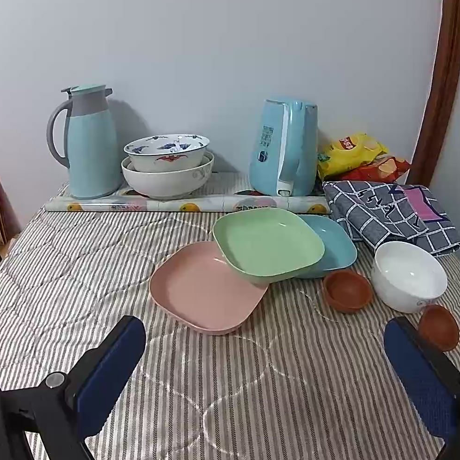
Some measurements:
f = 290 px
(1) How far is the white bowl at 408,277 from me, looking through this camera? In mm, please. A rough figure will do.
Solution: 412 mm
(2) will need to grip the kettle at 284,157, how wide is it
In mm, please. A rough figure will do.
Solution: 127 mm
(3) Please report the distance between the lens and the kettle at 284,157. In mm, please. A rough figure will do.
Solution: 490 mm
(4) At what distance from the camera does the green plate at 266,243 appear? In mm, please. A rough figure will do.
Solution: 421 mm
